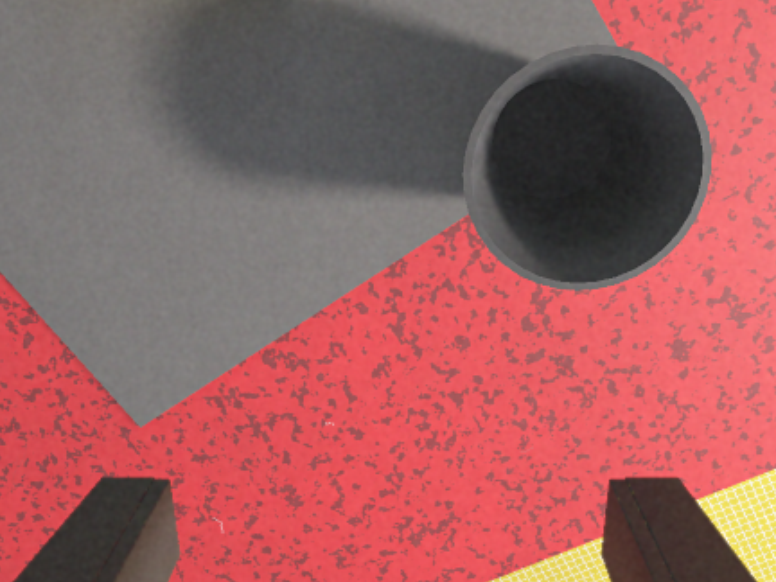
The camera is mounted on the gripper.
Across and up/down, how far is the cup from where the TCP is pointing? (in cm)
right: 8.7; up: 0.9
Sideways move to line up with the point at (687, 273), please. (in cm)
right: 14.2
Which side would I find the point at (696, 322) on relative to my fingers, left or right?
right
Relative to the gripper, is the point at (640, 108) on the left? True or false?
false
